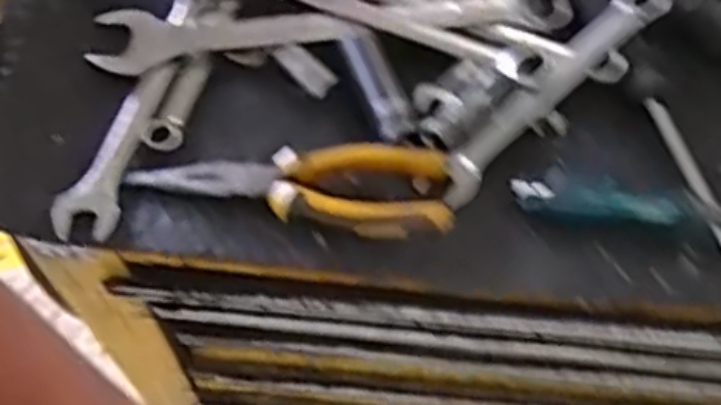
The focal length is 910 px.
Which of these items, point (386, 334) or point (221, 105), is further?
point (386, 334)

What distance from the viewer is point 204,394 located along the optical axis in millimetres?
903

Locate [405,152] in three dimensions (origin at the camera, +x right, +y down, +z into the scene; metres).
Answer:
(0.027, -0.030, 0.541)

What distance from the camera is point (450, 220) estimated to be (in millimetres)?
523

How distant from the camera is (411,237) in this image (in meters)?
0.53

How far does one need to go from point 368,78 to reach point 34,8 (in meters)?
0.22

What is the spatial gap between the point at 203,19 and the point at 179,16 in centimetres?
1.6

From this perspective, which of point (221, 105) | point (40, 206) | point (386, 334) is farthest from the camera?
point (386, 334)

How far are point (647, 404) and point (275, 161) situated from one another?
1.420 ft

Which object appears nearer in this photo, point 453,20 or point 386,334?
point 453,20

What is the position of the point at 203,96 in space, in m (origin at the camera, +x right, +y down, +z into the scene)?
(-0.100, -0.067, 0.577)

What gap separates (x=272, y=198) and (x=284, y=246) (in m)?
0.03

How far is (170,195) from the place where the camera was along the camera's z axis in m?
0.54

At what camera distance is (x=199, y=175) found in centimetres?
54.1

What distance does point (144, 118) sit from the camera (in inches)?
22.16

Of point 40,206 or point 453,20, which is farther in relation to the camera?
point 453,20

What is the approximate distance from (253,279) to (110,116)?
134mm

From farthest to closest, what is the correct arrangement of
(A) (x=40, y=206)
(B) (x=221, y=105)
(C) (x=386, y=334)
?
1. (C) (x=386, y=334)
2. (B) (x=221, y=105)
3. (A) (x=40, y=206)

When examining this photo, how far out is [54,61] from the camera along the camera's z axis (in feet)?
1.84

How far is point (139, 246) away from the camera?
531 mm

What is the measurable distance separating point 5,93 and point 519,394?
502 millimetres

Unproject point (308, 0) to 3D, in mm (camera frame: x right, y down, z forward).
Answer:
(-35, -134, 600)

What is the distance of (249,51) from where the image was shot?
1.924 feet
